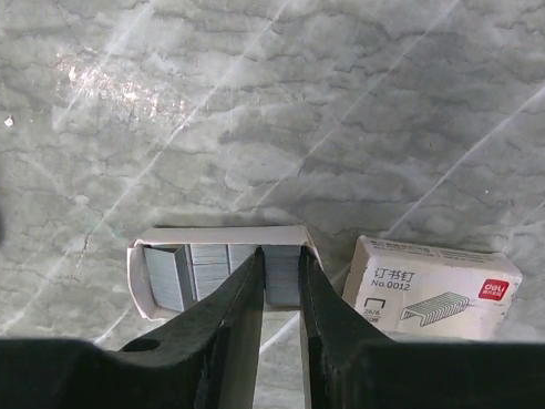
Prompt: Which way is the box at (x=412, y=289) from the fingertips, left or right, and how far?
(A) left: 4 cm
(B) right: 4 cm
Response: B

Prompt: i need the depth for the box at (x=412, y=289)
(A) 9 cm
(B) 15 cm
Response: B

